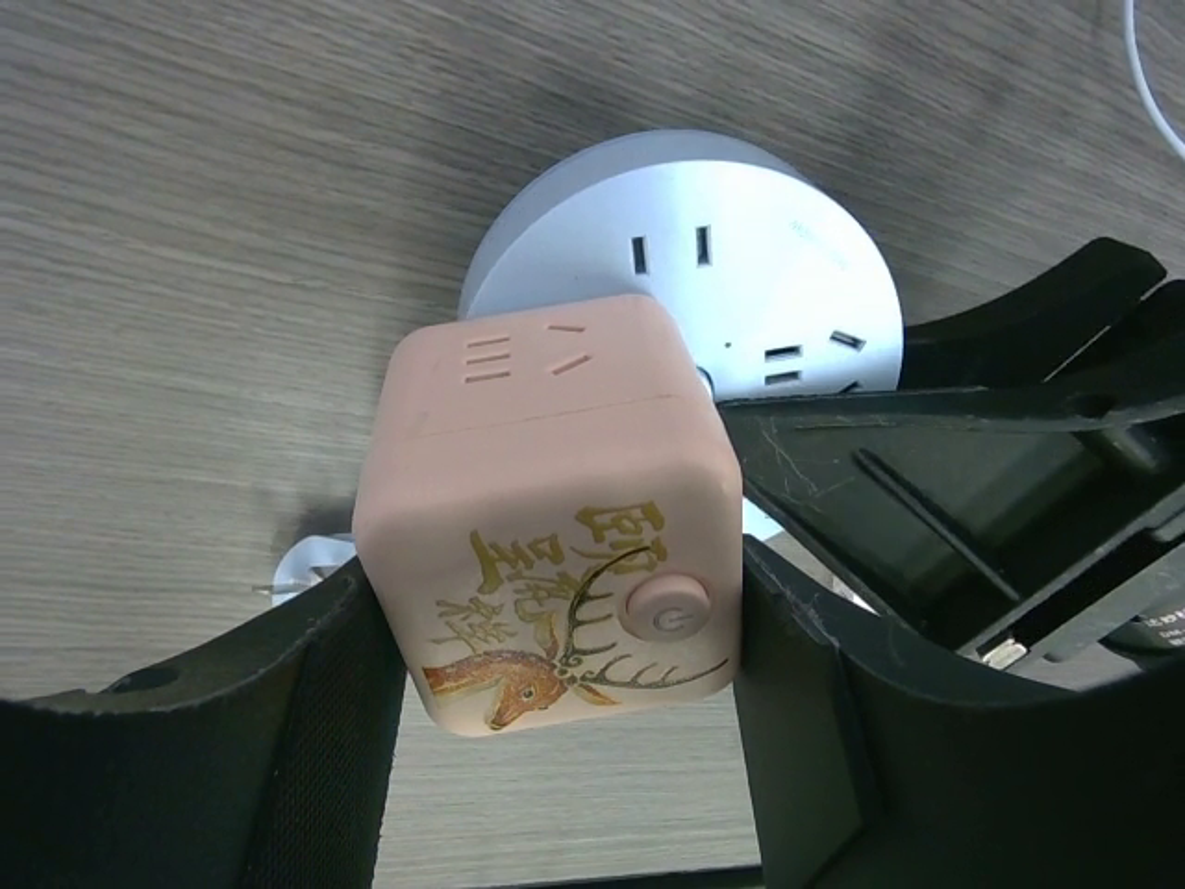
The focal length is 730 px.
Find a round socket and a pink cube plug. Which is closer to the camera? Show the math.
Round socket: pixel (741, 241), depth ≈ 14.4 cm
Pink cube plug: pixel (556, 500), depth ≈ 9.9 cm
Compare the depths: 9.9 < 14.4
Closer to the camera: pink cube plug
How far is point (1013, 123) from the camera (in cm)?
24.7
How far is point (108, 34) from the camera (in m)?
0.17
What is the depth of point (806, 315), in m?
0.15
